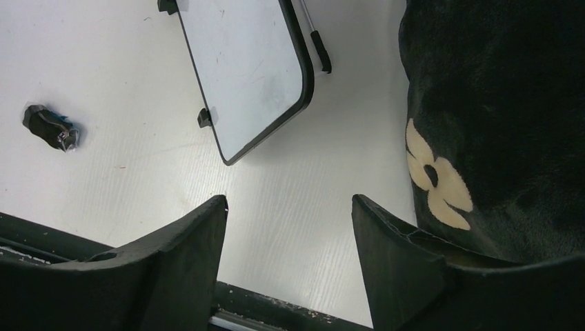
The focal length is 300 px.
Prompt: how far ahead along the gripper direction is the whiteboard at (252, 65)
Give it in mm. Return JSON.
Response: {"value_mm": 116}

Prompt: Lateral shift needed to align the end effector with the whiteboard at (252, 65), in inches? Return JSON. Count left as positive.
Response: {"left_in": 1.1}

